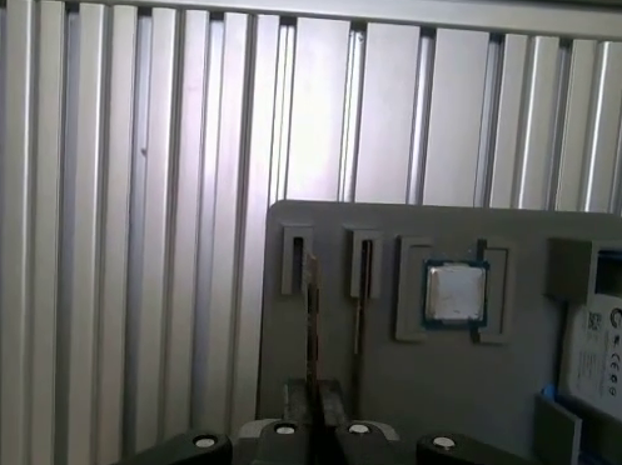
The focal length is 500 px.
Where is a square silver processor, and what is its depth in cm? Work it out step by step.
Position in the image: (456, 285)
Edges: (454, 321), (457, 263)
Size in the image = sqrt((457 - 454)^2 + (321 - 263)^2) = 58 px
Real size: about 3.1 cm
Depth = focal length * real size / size in the image = 500 * 3.1 / 58 = 26.7 cm
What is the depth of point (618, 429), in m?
0.232
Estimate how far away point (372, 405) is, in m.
0.282
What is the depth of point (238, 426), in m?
0.291
